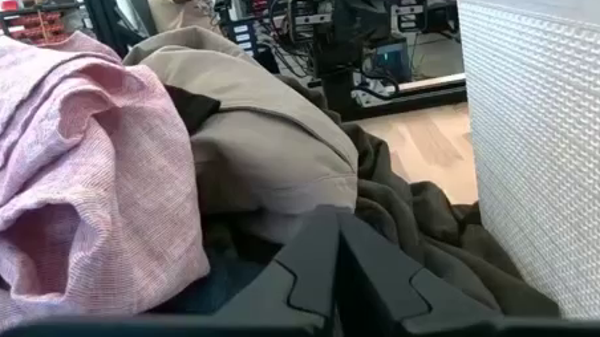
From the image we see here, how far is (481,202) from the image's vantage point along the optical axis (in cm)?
36.3

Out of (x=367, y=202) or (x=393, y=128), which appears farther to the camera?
(x=393, y=128)

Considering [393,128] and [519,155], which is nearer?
[519,155]

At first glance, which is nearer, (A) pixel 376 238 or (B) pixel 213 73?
(A) pixel 376 238

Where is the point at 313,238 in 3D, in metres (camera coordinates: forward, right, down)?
(0.085, 0.003, 0.014)

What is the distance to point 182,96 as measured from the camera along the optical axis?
0.258 metres

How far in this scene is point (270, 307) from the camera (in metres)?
0.060

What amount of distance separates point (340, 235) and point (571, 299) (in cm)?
22.1

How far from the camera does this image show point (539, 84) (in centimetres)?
23.1

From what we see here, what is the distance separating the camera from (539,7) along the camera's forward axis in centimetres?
21.4

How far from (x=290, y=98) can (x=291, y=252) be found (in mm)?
213

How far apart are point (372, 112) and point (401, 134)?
13.0 cm

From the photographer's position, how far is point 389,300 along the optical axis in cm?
6.3

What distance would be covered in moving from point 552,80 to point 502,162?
92 mm

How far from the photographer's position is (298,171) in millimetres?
250

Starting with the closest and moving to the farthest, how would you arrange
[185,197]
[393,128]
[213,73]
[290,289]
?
[290,289], [185,197], [213,73], [393,128]

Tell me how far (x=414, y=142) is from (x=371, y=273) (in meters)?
0.551

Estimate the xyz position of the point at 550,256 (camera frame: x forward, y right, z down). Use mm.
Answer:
(260, 150, 53)

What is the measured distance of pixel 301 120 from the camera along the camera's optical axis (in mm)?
267

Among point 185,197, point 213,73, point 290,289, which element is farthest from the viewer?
point 213,73

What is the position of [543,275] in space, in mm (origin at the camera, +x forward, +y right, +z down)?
(276, 155, 68)

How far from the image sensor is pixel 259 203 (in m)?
0.255

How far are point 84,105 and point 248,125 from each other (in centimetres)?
9.1
